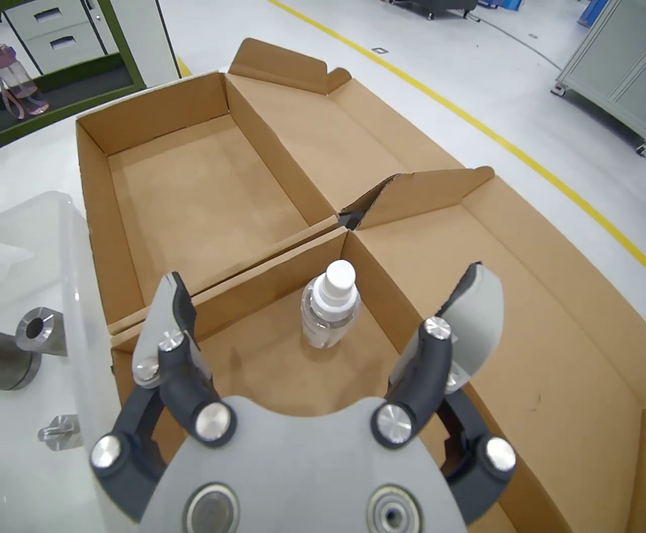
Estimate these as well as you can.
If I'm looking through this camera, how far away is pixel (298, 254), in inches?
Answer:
8.4 in
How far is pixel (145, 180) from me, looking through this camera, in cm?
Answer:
33.1 cm
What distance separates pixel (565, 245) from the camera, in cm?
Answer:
26.7 cm
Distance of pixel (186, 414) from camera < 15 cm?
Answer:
yes
